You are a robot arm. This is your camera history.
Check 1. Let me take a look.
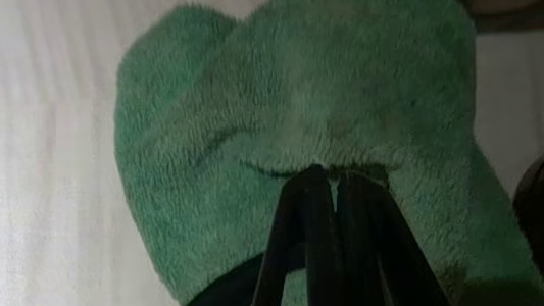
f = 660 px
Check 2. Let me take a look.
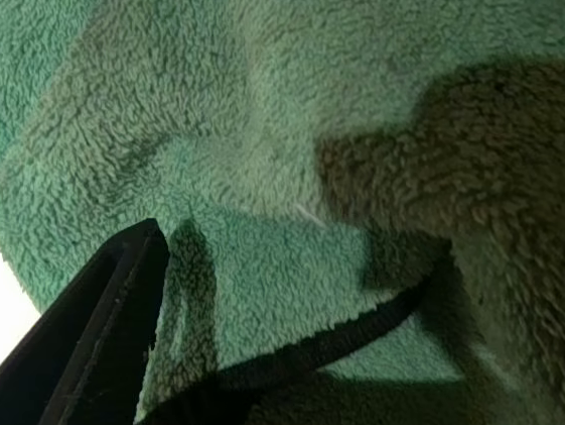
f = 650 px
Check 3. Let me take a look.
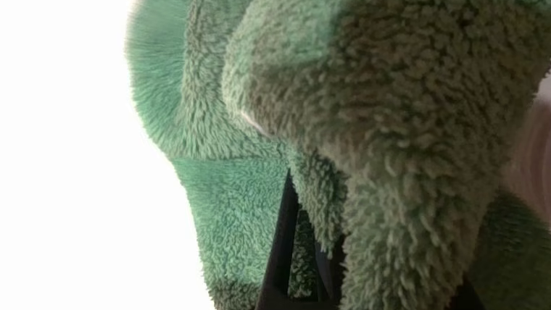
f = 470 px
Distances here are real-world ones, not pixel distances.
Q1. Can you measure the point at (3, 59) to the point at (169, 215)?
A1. Approx. 8.4 cm

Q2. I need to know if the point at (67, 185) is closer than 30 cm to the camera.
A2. Yes

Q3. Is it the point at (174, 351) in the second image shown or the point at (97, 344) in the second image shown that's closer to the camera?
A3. The point at (97, 344) in the second image shown

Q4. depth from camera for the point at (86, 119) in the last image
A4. Approx. 18.1 cm

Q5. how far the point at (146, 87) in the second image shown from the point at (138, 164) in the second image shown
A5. Approx. 1.4 cm

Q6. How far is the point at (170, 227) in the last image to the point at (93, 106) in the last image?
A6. Approx. 5.3 cm

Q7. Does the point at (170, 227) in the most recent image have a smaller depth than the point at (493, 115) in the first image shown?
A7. Yes

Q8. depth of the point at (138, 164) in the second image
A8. Approx. 12.7 cm

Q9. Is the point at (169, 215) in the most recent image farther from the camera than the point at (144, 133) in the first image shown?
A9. No

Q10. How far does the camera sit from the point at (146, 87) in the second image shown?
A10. Approx. 12.5 cm

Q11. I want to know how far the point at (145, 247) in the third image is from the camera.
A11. Approx. 17.8 cm

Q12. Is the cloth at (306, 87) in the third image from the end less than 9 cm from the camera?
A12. No

